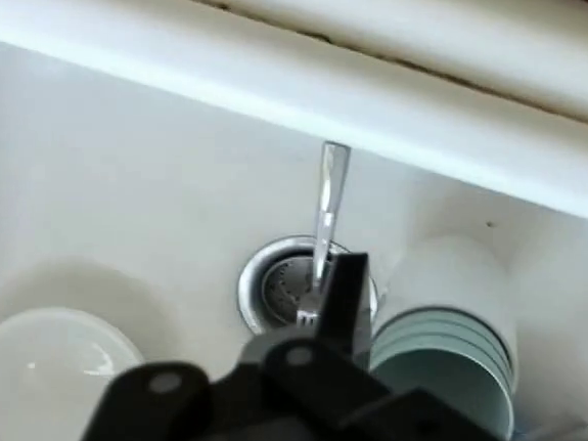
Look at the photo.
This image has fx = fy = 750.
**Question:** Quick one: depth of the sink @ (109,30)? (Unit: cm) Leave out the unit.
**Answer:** 35.4

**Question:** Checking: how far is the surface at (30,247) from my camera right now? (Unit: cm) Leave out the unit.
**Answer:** 61.5

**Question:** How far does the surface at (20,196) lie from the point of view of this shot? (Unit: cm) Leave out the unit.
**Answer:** 60.1

